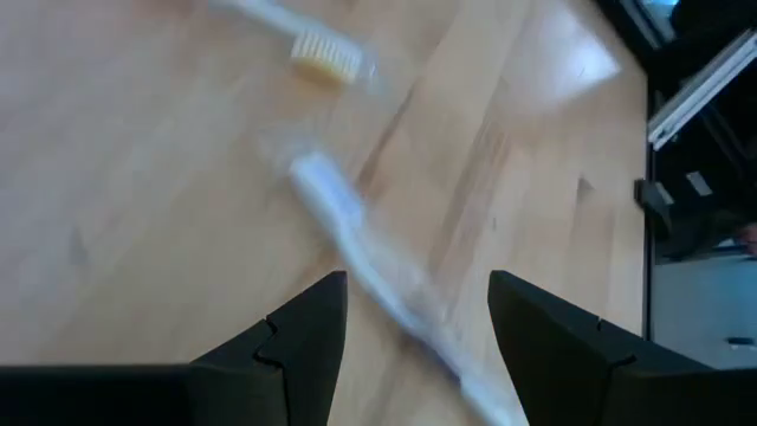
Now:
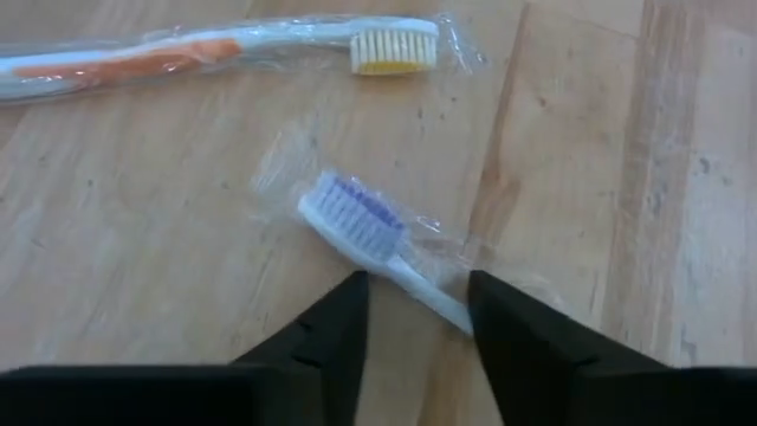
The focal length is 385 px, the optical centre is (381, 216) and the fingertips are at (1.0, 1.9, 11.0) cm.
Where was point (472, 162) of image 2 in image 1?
[356, 160]
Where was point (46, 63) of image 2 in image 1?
out of view
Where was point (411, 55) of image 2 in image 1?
[339, 65]
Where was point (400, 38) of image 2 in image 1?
[336, 50]
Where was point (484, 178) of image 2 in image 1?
[362, 175]
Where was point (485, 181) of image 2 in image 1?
[362, 177]
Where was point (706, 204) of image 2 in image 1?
[491, 246]
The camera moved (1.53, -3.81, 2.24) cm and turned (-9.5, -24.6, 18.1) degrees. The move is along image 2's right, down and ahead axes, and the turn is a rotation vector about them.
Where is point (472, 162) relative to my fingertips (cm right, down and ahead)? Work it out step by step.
Same point in image 1: (356, 160)
Lens distortion: small
With the camera's turn undone = (356, 160) rotated by (9.5, 24.6, -18.1) degrees = (498, 71)
Parallax in y = 71 - 162 = -91 px
Pixels from centre = 71 - 216 = -145 px
Depth = (focal length × move down - pixels from centre × move ahead) / parallax = (385 × (-3.81) - (-145) × 2.24) / (-91) = (-1466.85 - (-324.8)) / (-91) = -1142.05 / (-91) = 12.5 cm
Right of the camera = (x - centre x) × depth / focal length = (472 - 381) × 12.5 / 385 = 3.0 cm
Down from the camera = (y - centre y) × depth / focal length = (162 - 216) × 12.5 / 385 = -1.8 cm
Offset = (right, down, depth) - fingertips = (3.0, -1.8, 12.5) - (1.0, 1.9, 11.0) = (2.0, -3.7, 1.5) cm
Is that point where the fingertips would close? no
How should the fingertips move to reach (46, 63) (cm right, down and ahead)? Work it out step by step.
Same point in image 1: out of view, so can't triangulate
Depth ≈ 10.8 cm
Right of the camera = (x - centre x) × depth / focal length = (46 - 381) × 10.8 / 385 = -9.4 cm
Down from the camera = (y - centre y) × depth / focal length = (63 - 216) × 10.8 / 385 = -4.3 cm
Offset = (right, down, depth) - fingertips = (-9.4, -4.3, 10.8) - (1.0, 1.9, 11.0) = (-10.4, -6.2, -0.2) cm
Is that point where the fingertips would close? no
